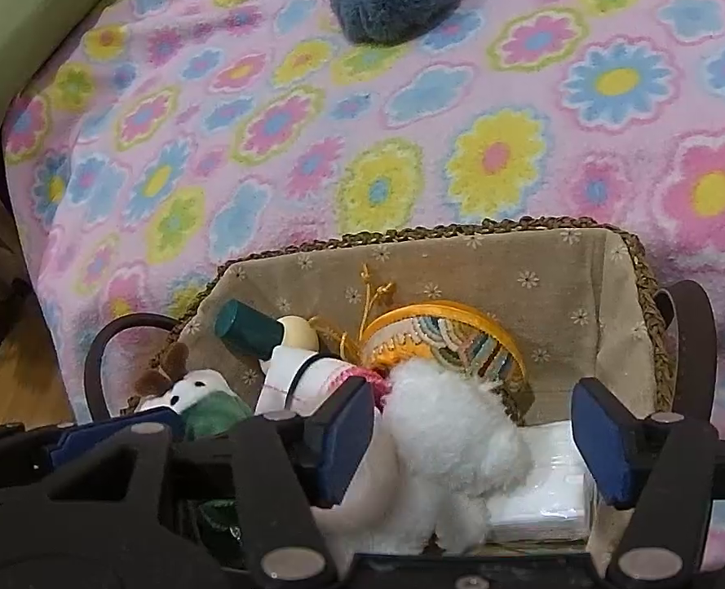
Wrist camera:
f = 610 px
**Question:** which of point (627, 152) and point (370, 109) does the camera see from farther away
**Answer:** point (370, 109)

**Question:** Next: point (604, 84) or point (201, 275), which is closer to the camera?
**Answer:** point (604, 84)

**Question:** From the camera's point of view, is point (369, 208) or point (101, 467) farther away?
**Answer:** point (369, 208)

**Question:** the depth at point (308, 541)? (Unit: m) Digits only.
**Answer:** 0.065

